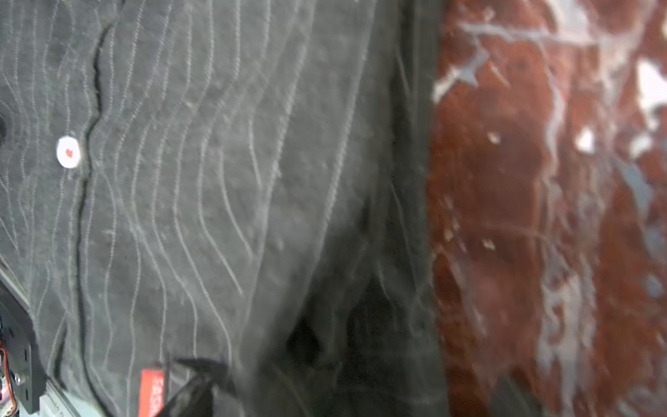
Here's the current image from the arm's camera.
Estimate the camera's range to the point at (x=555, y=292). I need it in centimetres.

Close to 8.5 cm.

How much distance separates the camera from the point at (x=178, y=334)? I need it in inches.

Somewhere near 5.0 in.

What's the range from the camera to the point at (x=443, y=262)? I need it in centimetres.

I'd estimate 10.1 cm.

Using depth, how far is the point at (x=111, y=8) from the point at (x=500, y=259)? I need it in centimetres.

Close to 16.2 cm.

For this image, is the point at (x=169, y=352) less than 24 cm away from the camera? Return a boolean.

True

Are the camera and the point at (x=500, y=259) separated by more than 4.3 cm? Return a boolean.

True

